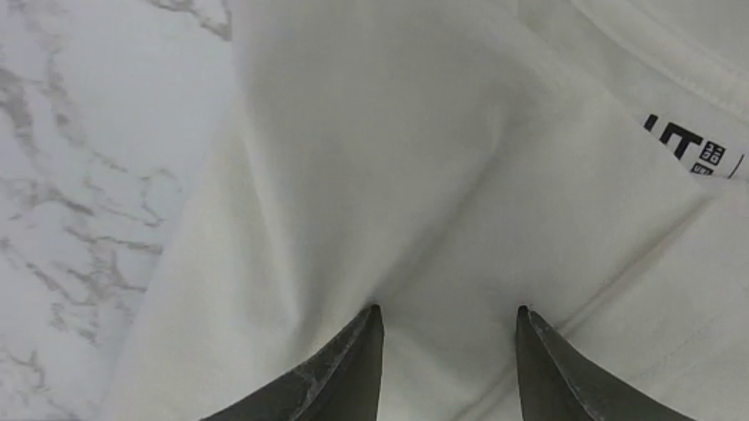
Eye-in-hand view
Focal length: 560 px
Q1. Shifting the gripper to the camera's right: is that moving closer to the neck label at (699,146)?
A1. yes

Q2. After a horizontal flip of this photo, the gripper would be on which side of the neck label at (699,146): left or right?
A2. right

